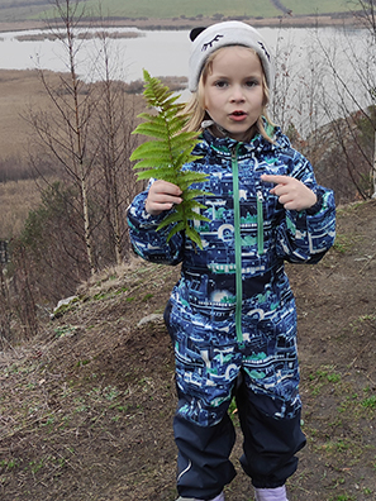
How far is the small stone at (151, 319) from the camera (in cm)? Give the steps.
Edge pixels: (137, 323), (163, 317)
Actual size ≈ 22.3 cm
Size in pixels = √((163 - 137)² + (323 - 317)²) = 27 px
Focal length ≈ 600 px
Depth = focal length × actual size / size in pixels = 600 × 22.3 / 27 = 495.6 cm
